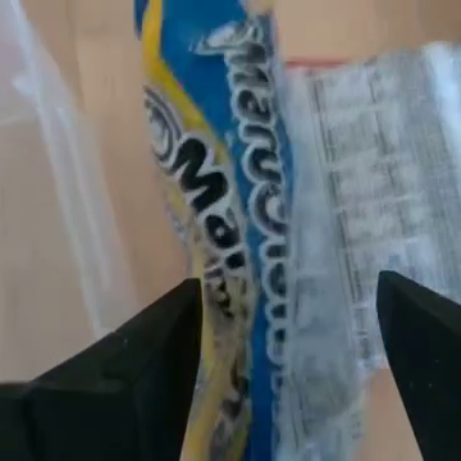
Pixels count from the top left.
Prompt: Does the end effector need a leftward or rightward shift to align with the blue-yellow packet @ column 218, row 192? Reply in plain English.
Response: The blue-yellow packet @ column 218, row 192? left.

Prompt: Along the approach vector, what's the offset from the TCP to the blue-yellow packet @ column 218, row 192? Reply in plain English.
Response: Close to 0.011 m.

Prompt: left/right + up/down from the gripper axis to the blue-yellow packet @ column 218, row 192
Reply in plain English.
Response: Go 0.017 m to the left and 0.026 m up.

